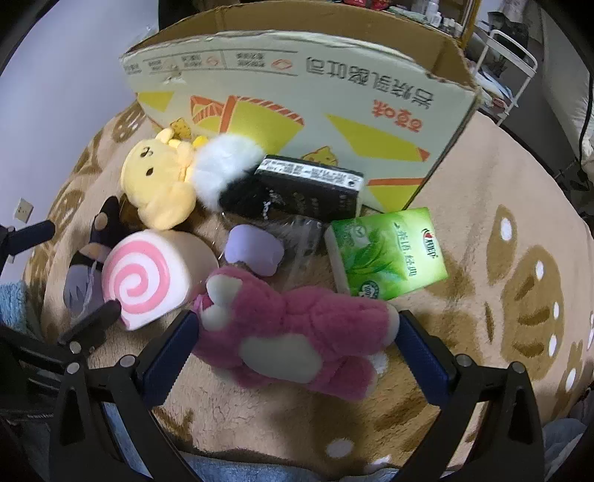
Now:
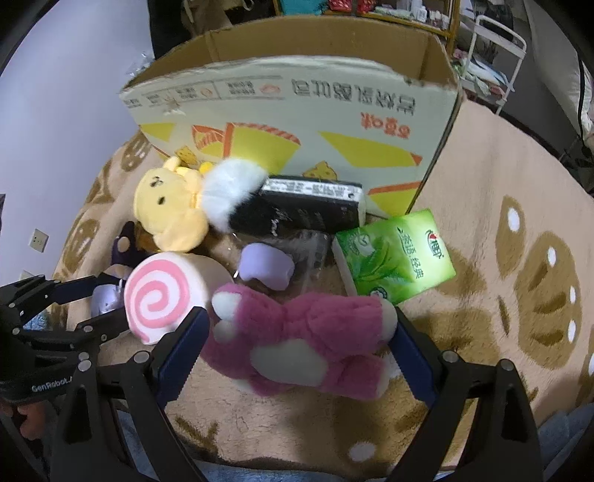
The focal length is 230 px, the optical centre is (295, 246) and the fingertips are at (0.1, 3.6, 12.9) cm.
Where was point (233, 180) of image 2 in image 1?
[229, 156]
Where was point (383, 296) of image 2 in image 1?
[375, 291]
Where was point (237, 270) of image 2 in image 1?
[223, 251]
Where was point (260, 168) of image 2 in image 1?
[258, 147]
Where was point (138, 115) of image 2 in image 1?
[136, 83]
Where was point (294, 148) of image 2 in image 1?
[296, 129]
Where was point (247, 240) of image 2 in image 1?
[236, 221]
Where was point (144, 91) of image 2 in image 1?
[147, 56]
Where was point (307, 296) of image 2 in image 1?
[310, 290]
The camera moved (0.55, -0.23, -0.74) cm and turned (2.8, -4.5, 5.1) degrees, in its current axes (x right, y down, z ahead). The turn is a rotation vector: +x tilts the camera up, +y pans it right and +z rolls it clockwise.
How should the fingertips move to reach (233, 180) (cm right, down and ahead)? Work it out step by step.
In image 1: (229, 156)
Lens distortion: small
Without the rotation = (229, 156) rotated by (-2.8, 4.5, -5.1) degrees = (242, 176)
Shift in x = 242 - 233 = 9 px, too small to triangulate
Depth by eye ~ 14.7 cm
Right of the camera ~ -4.2 cm
Down from the camera ~ -4.5 cm
Offset = (right, down, depth) - fingertips = (-4.2, -4.5, 14.7) - (0.1, 3.6, 12.9) = (-4.3, -8.1, 1.8) cm
Between the fingers? no
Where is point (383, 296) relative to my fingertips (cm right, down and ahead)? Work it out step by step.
In image 1: (375, 291)
Lens distortion: small
Without the rotation = (375, 291) rotated by (-2.8, 4.5, -5.1) degrees = (401, 296)
Shift in x = 401 - 383 = 18 px
Pixels from centre = 401 - 295 = 106 px
Depth = (focal length * move right - pixels from centre * move ahead) / shift = (230 * 0.55 - 106 * (-0.74)) / 18 = (126.5 - (-78.44)) / 18 = 204.94 / 18 = 11.4 cm
Right of the camera ~ 4.7 cm
Down from the camera ~ 2.7 cm
Offset = (right, down, depth) - fingertips = (4.7, 2.7, 11.4) - (0.1, 3.6, 12.9) = (4.6, -0.9, -1.5) cm
Between the fingers? maybe
